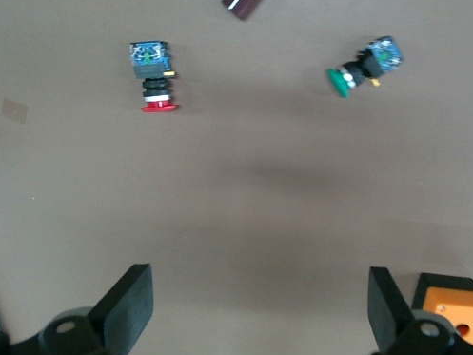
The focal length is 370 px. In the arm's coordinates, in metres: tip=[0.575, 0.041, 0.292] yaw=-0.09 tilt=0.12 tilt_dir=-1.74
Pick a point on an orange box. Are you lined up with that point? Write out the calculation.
Orange box: pixel (457, 309)
Spot straight below the gripper: (278, 132)
Offset right in the image ~ 0.217 m
Offset up in the image ~ -0.212 m
Image right, in the arm's axes = (cos(yaw), sin(yaw)) = (cos(-0.09), sin(-0.09)) = (0.996, -0.090)
Image up, in the arm's axes = (-sin(yaw), cos(yaw)) = (0.090, 0.996)
Move = offset right * image right + offset up * image up = 0.217 * (0.996, -0.090) + (-0.212) * (0.090, 0.996) = (0.197, -0.231) m
Goal = tip + move = (0.575, 0.041) + (0.197, -0.231) = (0.772, -0.190) m
Length of the move = sqrt(0.197**2 + (-0.231)**2) = 0.304 m
Lined up (within 0.02 m)? 0.304 >= 0.02, so no
